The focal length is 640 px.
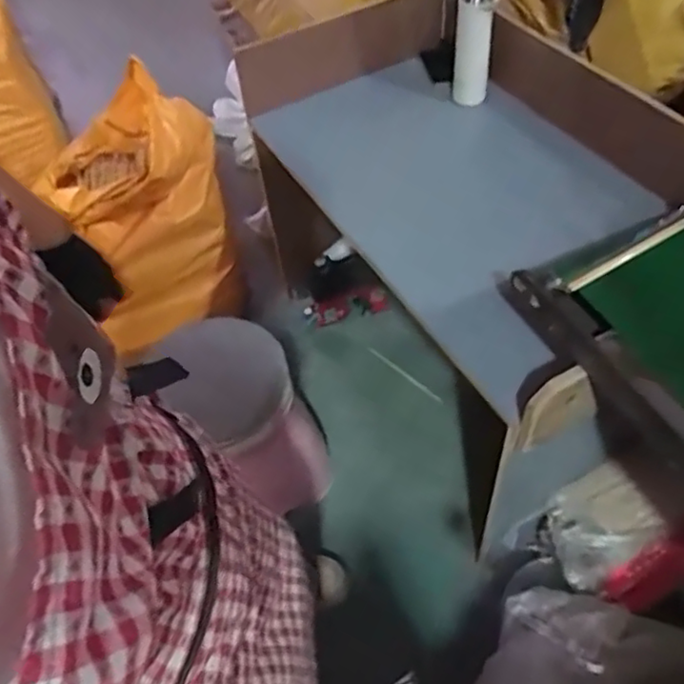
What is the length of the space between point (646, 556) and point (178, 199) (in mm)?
1109

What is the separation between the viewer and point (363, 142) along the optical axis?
1335mm

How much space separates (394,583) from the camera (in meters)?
1.293

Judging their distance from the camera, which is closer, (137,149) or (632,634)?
(632,634)

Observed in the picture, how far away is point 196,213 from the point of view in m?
1.352

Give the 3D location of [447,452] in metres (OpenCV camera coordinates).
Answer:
(0.219, 0.229, 1.333)

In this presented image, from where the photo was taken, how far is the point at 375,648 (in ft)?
4.054

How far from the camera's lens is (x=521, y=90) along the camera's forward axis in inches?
50.20

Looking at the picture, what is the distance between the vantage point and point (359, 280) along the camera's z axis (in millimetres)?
1469

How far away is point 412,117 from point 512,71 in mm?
214

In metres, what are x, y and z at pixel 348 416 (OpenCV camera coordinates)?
(0.015, 0.171, 1.472)

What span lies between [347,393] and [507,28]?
0.839 meters

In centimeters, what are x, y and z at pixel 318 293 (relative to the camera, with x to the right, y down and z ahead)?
(-5.6, -11.8, 156.4)

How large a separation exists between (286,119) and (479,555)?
98.3cm

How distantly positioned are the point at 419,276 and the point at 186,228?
502 millimetres

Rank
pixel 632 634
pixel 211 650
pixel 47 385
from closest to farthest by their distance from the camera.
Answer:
pixel 47 385 → pixel 211 650 → pixel 632 634

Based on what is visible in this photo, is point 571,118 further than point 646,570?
Yes

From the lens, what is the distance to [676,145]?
102.8 centimetres

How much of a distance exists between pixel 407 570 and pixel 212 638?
0.886 meters

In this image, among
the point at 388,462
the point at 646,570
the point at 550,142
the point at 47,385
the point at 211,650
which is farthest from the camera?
the point at 388,462

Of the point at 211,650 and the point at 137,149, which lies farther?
the point at 137,149

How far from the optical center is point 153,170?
47.29 inches

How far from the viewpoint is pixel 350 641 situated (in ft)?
4.104
